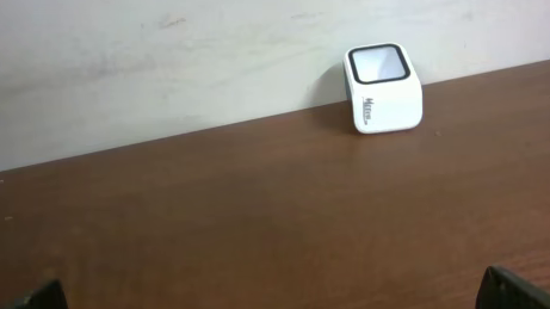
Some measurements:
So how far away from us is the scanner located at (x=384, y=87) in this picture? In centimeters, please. Roughly 51.2 centimeters
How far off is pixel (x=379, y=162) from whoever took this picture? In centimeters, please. Roughly 47.0 centimeters
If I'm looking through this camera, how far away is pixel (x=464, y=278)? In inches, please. Roughly 12.1 inches
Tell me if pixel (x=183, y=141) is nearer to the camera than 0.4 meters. No
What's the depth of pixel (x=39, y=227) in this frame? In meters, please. Roughly 0.453 meters
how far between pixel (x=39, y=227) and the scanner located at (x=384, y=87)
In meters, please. Roughly 0.464 meters
